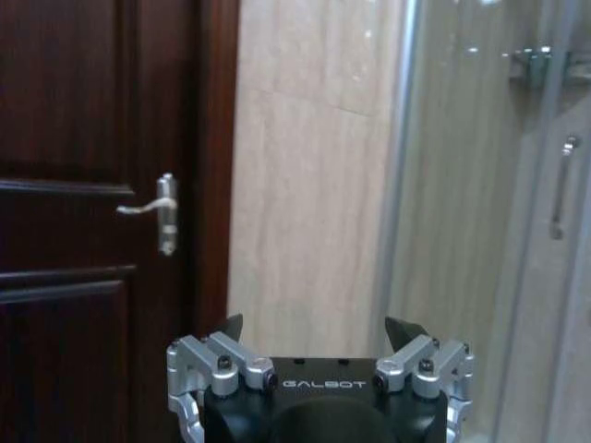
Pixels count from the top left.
Input: Give me the depth of point (283, 372). Roughly is fine.
Output: approximately 144 millimetres
Input: Find which of point (452, 224) and point (64, 414) lies farther from the camera.
Output: point (452, 224)
Input: Quick one: point (132, 339) nearer the lens than point (34, 216)? Answer yes or no.
Output: no
Input: Any idea how far point (283, 372) is from point (303, 141)? Roughly is fine.
Output: approximately 654 millimetres
Input: So how far is point (272, 341) from point (132, 339)? Roughly is fine.
Output: approximately 338 millimetres
Input: Find the distance between point (452, 224) and point (34, 216). Roughly is fine.
Output: approximately 1187 millimetres
Input: In this picture, how far from the camera is point (303, 141)? Roughly is fine.
Output: approximately 763 millimetres
Input: Range to point (272, 341)? Roughly is fine.
Output: approximately 790 millimetres
